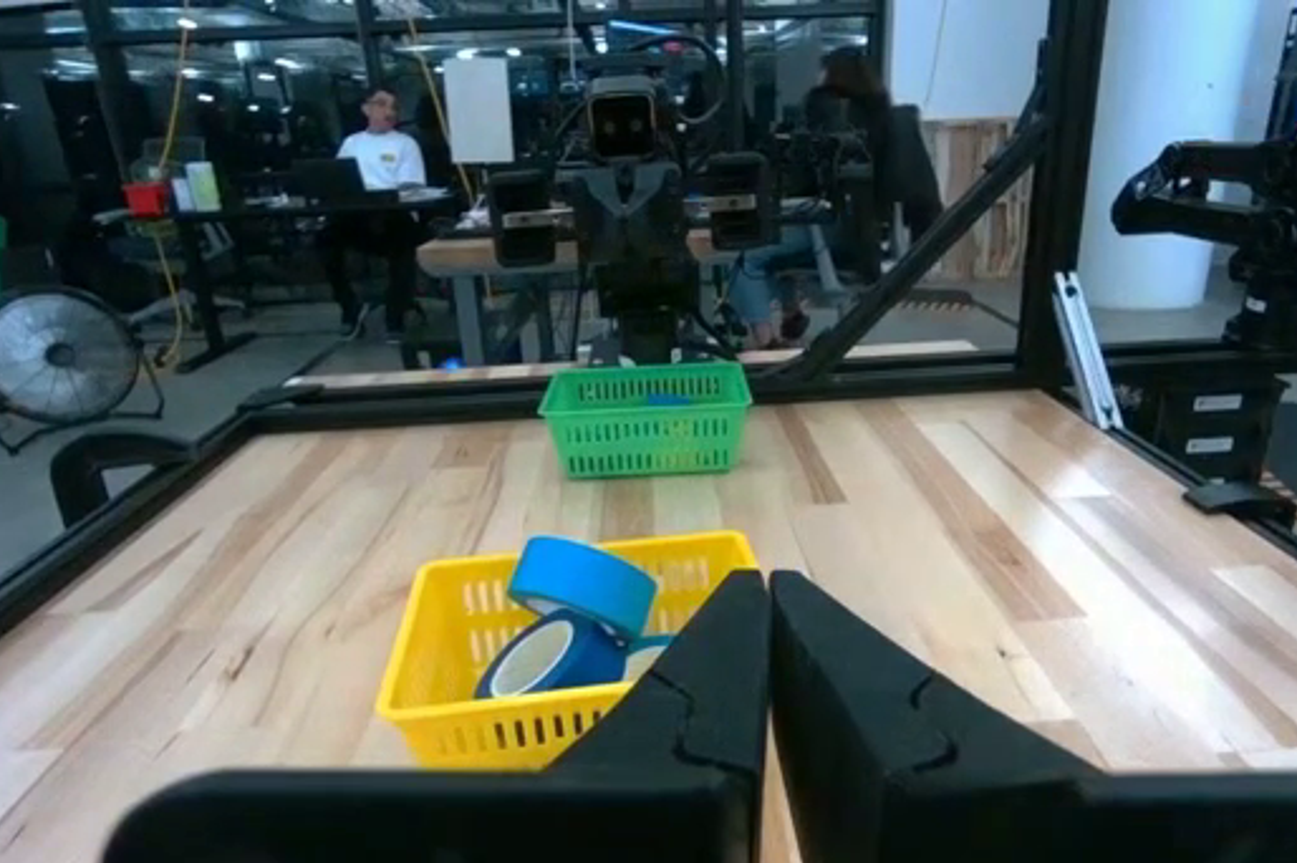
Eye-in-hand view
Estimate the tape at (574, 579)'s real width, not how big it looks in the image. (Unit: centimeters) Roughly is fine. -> ~3 cm
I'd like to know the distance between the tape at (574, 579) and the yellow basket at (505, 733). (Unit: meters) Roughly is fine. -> ~0.07 m
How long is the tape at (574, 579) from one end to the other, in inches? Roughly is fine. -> ~2 in
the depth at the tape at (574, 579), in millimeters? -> ~329 mm
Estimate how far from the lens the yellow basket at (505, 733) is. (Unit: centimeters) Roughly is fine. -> ~29 cm
